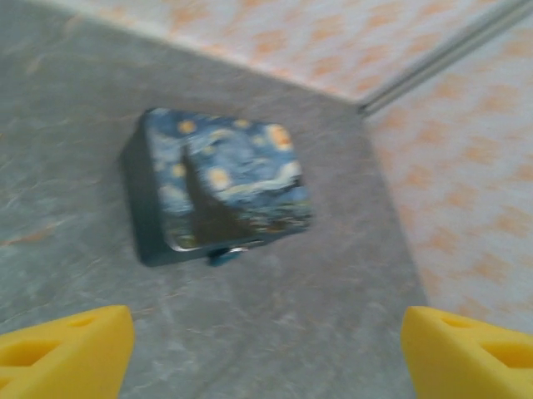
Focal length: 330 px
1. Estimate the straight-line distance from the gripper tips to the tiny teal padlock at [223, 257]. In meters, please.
0.246 m
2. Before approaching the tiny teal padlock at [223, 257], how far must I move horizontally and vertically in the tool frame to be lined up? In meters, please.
left: 0.044 m, then down: 0.126 m
